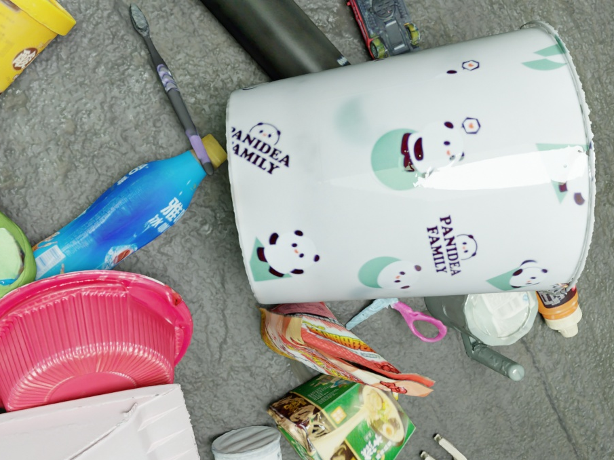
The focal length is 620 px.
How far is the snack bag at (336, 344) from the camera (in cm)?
56.8
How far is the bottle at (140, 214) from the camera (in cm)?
59.1
